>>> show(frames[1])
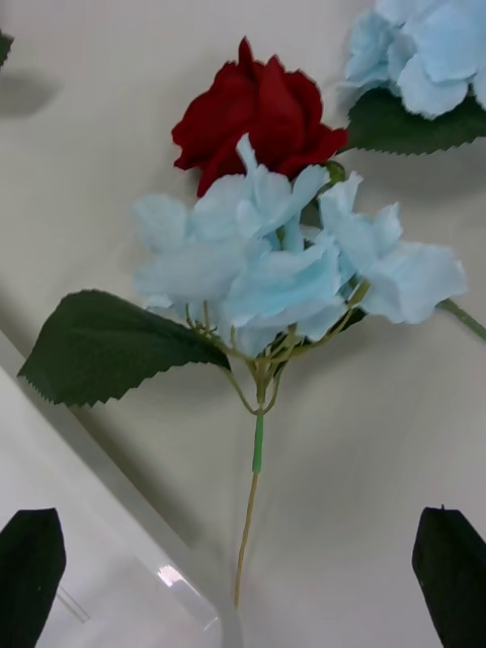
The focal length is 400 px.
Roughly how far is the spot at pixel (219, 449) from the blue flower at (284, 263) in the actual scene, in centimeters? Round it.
14 cm

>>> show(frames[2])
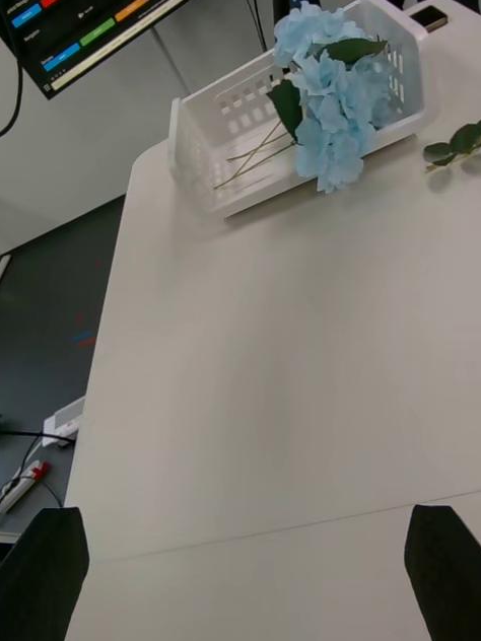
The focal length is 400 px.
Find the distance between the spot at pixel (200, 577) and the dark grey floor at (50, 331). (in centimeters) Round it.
208 cm

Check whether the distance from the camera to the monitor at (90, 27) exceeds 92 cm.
yep

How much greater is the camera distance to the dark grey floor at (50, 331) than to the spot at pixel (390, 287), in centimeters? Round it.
172 cm

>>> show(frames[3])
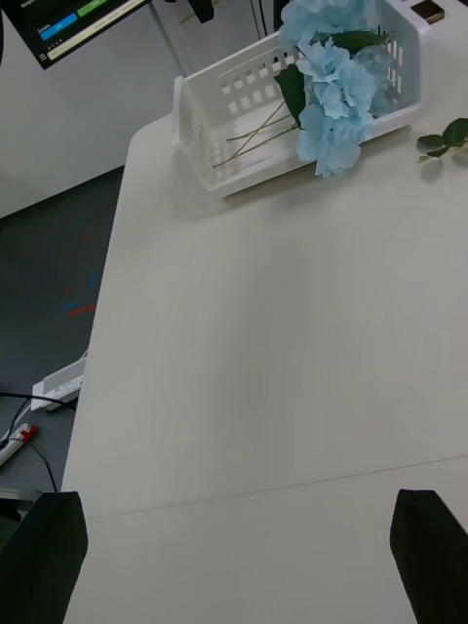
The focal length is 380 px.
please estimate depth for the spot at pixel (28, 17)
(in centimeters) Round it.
148 cm

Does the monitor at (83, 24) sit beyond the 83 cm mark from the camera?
yep

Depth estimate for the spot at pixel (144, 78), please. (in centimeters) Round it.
221 cm

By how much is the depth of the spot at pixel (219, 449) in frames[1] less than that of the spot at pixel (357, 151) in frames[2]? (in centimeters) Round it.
26 cm

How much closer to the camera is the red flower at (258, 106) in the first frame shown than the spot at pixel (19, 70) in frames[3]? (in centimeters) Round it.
195 cm

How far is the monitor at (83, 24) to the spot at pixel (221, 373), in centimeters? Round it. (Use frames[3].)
182 cm

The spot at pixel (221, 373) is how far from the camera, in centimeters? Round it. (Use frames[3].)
45 cm

